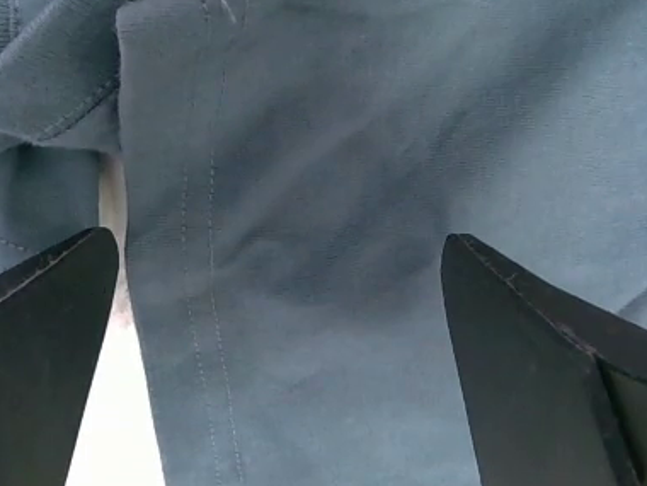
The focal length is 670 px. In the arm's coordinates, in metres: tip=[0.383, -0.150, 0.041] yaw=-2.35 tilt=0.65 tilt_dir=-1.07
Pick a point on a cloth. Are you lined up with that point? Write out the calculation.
Cloth: pixel (372, 4)
Where the gripper would land, going straight down: (272, 233)
Gap right in the picture ≈ 0.014 m
Gap up in the picture ≈ 0.052 m
Picture right, in the arm's axes = (cos(yaw), sin(yaw)) = (cos(-2.35), sin(-2.35)) = (-0.703, -0.711)
Picture up, in the arm's axes = (-sin(yaw), cos(yaw)) = (0.711, -0.703)
Move = gap right × picture right + gap up × picture up = 0.014 × (-0.703, -0.711) + 0.052 × (0.711, -0.703) = (0.027, -0.047) m
New position = tip + move = (0.383, -0.150) + (0.027, -0.047) = (0.410, -0.197) m
Distance to move = √(0.027² + (-0.047)²) = 0.054 m
Lined up (within 0.02 m)? 0.054 ≥ 0.02, so no
